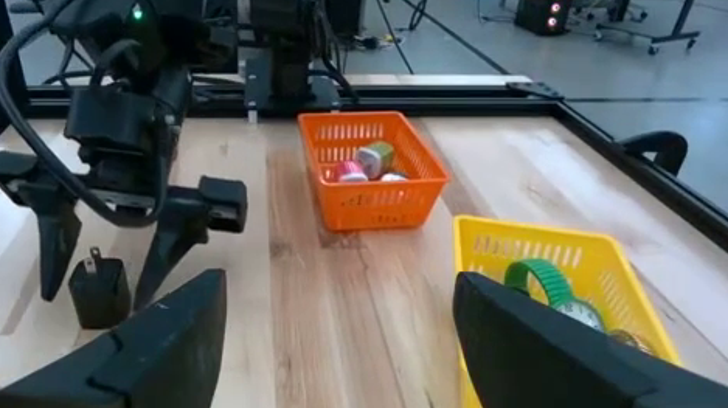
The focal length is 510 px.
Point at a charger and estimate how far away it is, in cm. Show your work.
Position in the image: (98, 281)
Opposite edges: (72, 294), (126, 282)
Size in the image = sqrt((126 - 72)^2 + (294 - 282)^2) = 55 px
Physical size ≈ 3.5 cm
Depth = focal length * physical size / size in the image = 510 * 3.5 / 55 = 32.5 cm
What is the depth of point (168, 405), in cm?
7.2
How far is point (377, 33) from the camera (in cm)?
388.6
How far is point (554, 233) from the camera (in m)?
0.361
